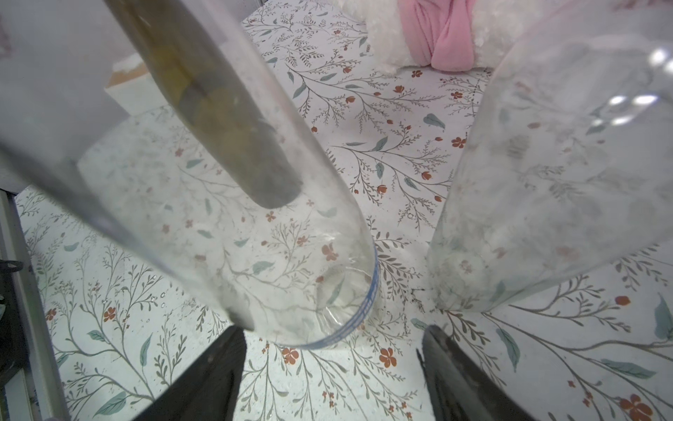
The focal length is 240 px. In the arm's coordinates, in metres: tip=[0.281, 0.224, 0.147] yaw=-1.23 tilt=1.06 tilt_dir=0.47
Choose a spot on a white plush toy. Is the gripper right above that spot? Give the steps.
White plush toy: at (456, 35)
Spot straight below the gripper: (368, 357)
Gap right in the picture ≈ 0.136 m
Gap up in the picture ≈ 0.307 m
Picture right, in the arm's axes = (cos(yaw), sin(yaw)) = (cos(-1.23), sin(-1.23)) = (0.334, -0.942)
Picture up, in the arm's axes = (-sin(yaw), cos(yaw)) = (0.942, 0.334)
Move = gap right · picture right + gap up · picture up = 0.136 · (0.334, -0.942) + 0.307 · (0.942, 0.334) = (0.335, -0.026) m
Target = tip + move = (0.281, 0.224) + (0.335, -0.026) = (0.616, 0.198) m
Length of the move = √(0.335² + (-0.026)²) = 0.336 m
Lined up (within 0.02 m)? 0.336 ≥ 0.02, so no
